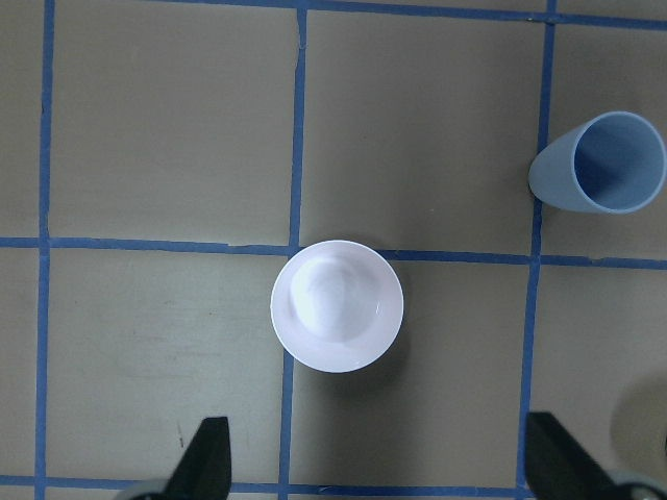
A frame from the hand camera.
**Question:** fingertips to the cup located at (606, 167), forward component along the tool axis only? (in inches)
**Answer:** 11.6 in

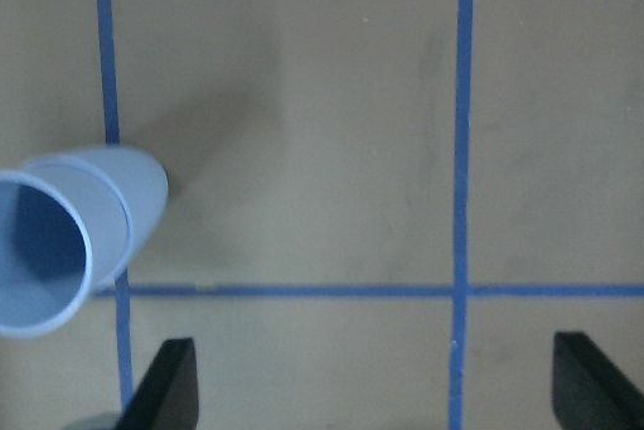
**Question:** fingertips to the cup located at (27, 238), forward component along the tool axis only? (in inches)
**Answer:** 6.9 in

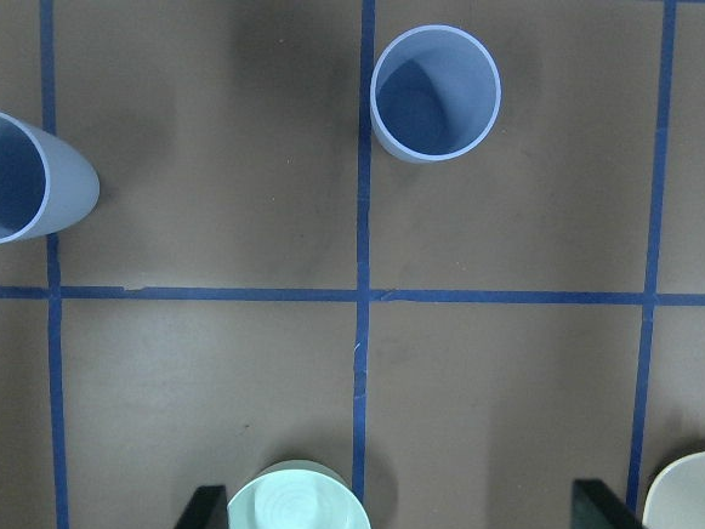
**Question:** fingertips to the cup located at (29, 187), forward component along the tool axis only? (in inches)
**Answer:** 10.8 in

